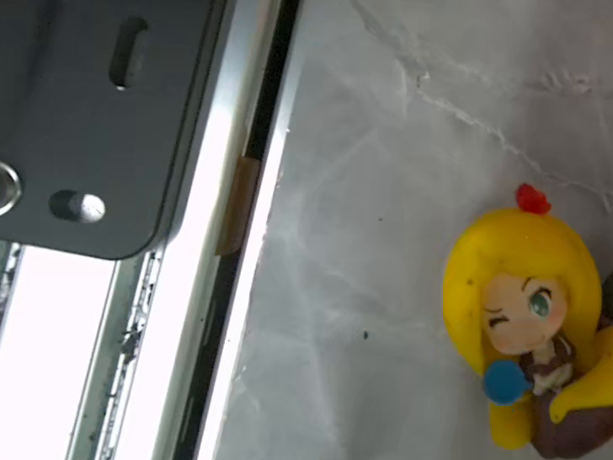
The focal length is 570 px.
Prompt: What depth does the camera see the metal rail at (x=62, y=308) at (centimetres)? A rough figure will do.
Response: Approximately 16 centimetres.

Prompt: What depth does the camera see the yellow figurine at (x=521, y=325) at (centimetres)? A rough figure will do.
Response: Approximately 12 centimetres.

Prompt: What depth does the camera see the surface at (x=210, y=8) at (centimetres)? A rough figure will do.
Response: Approximately 15 centimetres.

Prompt: What depth does the camera see the surface at (x=355, y=31) at (centimetres)? A rough figure will do.
Response: Approximately 15 centimetres.

Prompt: What depth does the camera see the surface at (x=138, y=29) at (centimetres)? A rough figure will do.
Response: Approximately 15 centimetres.

Prompt: What depth does the camera see the surface at (x=18, y=166) at (centimetres)? A rough figure will do.
Response: Approximately 15 centimetres.

